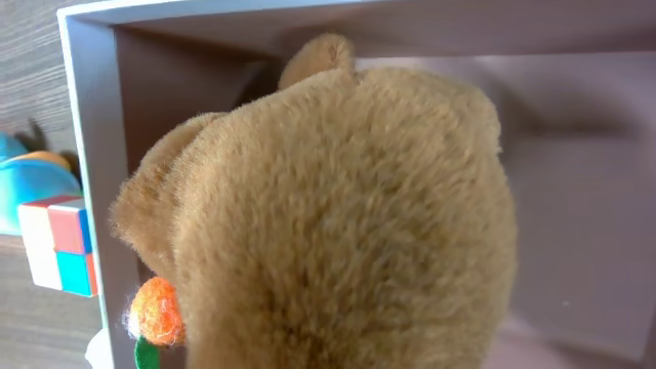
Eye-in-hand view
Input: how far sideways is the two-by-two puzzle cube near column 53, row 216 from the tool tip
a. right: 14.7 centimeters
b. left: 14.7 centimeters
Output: b.
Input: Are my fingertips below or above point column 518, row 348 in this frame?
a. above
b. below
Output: a.
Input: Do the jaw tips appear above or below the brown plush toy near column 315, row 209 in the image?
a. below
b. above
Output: a.
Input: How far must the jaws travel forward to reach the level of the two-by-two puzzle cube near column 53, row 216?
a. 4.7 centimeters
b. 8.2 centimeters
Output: b.
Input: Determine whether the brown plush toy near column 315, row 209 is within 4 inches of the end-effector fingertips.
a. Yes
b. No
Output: a.
